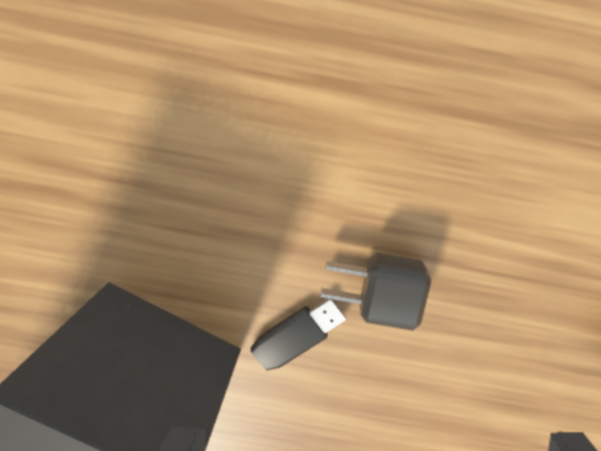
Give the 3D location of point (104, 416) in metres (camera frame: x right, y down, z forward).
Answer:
(-0.063, 0.062, 0.178)

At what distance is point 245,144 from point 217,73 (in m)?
0.031

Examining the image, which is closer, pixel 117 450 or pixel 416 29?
pixel 117 450

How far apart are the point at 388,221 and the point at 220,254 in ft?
0.248

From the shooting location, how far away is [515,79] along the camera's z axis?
20.5cm

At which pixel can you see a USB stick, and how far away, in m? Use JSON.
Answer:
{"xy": [296, 334], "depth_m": 0.238}

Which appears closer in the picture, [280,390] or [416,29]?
[416,29]

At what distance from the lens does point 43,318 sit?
0.253 meters

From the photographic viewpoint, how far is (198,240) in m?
0.236

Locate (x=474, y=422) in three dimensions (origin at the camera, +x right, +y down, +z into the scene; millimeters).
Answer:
(85, 95, 253)

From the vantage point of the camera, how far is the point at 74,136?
22.6cm

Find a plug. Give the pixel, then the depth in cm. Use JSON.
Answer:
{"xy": [388, 290], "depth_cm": 21.3}

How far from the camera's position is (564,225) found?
221 mm

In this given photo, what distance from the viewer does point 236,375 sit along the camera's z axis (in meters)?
0.255

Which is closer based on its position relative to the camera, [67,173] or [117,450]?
[117,450]

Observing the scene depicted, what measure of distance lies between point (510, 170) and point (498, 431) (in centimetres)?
12.9

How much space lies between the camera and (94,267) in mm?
244

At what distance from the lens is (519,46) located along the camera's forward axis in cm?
20.1

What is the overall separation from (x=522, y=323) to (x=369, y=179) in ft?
0.321
